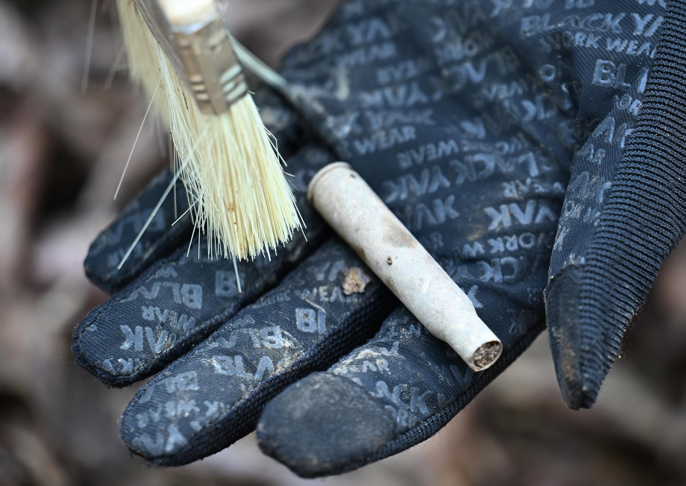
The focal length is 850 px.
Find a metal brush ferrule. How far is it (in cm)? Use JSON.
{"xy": [211, 67], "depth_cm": 18.5}
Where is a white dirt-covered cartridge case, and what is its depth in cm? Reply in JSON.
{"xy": [402, 263], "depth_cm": 20.8}
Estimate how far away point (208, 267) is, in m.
0.22
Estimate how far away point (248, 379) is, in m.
0.20
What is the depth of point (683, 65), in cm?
19.9
